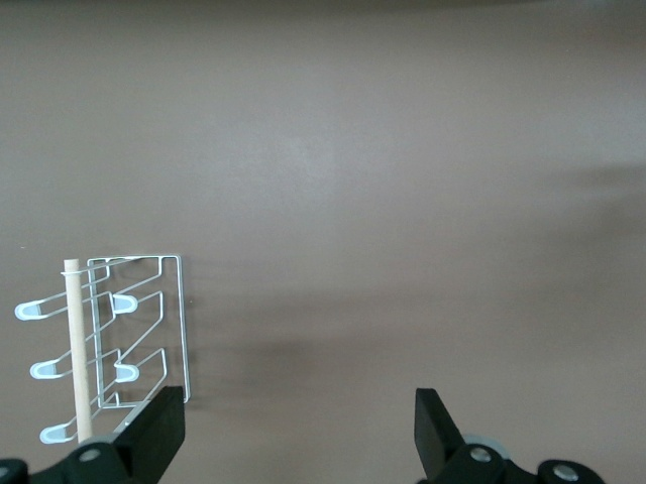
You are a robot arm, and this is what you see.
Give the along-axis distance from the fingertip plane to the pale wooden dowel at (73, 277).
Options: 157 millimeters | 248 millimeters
248 millimeters
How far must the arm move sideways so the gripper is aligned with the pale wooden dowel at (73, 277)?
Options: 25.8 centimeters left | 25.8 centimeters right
25.8 centimeters left
